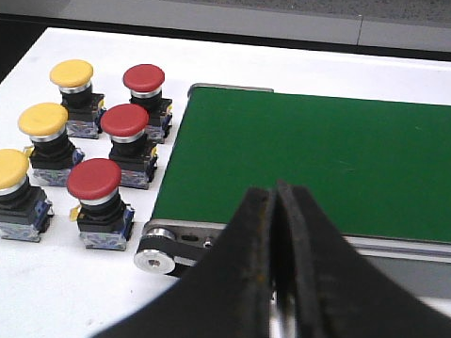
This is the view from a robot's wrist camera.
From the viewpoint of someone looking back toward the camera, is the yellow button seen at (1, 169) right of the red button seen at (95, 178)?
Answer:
Yes
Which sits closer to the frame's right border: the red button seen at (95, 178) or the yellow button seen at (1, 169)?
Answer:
The red button
